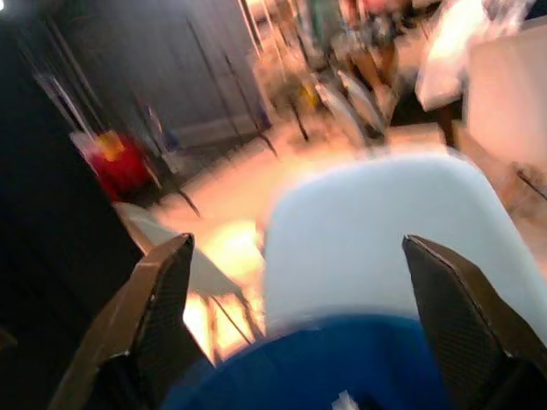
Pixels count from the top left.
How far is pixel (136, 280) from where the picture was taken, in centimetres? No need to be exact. 8 cm.
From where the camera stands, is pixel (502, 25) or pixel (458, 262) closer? Pixel (458, 262).
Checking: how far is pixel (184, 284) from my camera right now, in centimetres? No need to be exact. 10 cm.
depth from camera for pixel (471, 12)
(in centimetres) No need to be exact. 109 cm.
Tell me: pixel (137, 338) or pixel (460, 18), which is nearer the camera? Pixel (137, 338).
